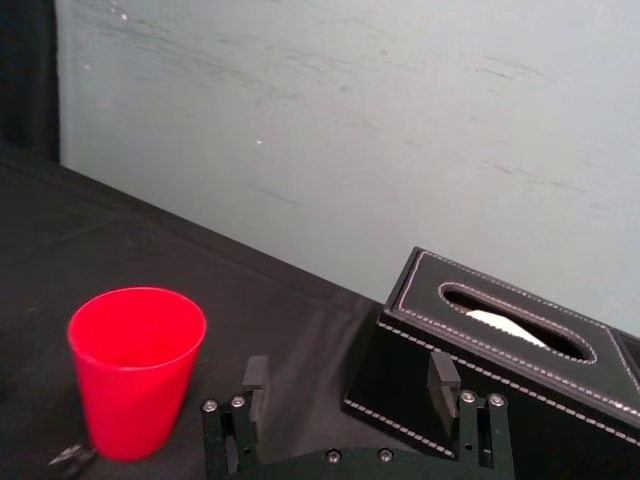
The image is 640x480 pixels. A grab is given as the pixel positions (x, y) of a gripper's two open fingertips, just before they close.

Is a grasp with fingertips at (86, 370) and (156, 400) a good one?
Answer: No

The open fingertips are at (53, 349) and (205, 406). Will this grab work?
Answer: Yes

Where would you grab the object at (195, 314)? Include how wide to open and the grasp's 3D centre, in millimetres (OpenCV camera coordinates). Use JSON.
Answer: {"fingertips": [[46, 367], [218, 361]], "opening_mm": 86, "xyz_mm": [-101, 65, 214]}

